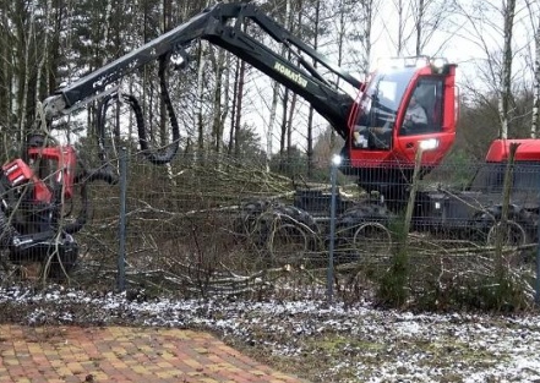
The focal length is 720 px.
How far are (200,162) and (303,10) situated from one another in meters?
21.7

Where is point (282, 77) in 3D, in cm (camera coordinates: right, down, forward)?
(20, -191, 1212)

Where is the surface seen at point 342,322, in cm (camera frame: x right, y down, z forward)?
(81, 147, 806)

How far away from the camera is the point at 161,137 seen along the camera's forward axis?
54.5ft

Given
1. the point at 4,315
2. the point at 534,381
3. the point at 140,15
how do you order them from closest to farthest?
the point at 534,381 < the point at 4,315 < the point at 140,15

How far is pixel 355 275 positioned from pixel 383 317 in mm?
949

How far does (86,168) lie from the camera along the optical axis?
9.15m

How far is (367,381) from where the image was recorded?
5.97m

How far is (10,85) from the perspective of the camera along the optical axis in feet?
69.6

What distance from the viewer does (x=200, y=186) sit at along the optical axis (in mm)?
9762

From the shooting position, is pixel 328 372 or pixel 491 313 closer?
pixel 328 372

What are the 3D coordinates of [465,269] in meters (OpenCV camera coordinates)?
(2.43, 0.98, 9.03)

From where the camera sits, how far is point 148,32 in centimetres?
2617

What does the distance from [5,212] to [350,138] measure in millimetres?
6172

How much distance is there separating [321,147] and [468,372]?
33918 mm

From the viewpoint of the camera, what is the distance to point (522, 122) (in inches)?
1281

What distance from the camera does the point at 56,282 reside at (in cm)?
902

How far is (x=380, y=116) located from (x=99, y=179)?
17.3ft

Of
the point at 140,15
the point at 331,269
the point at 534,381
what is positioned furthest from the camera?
the point at 140,15

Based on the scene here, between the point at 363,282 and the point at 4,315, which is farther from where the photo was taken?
the point at 363,282

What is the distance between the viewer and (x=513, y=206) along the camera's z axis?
38.8 ft

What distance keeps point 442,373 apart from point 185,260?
3.97 m
